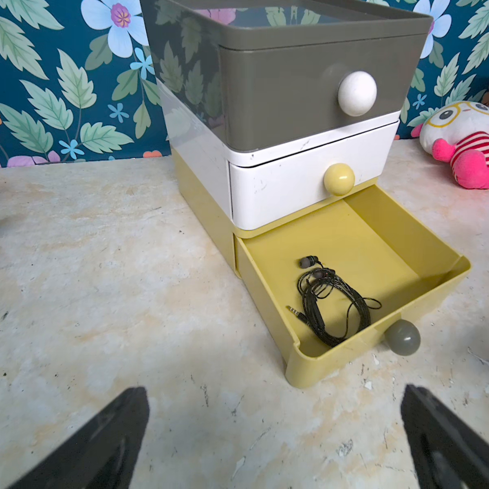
Tell me how to nudge the arm so it's aiming right at the white drawer at (272, 189). Answer in a sentence.
=> Aligning the claw with the white drawer at (272, 189) in the gripper's frame takes 6 millimetres to the left and 22 millimetres up.
Please tell me the depth of the white drawer at (272, 189) as seen from the camera. Answer in a sentence.
=> Seen from the camera, the white drawer at (272, 189) lies at a depth of 235 millimetres.
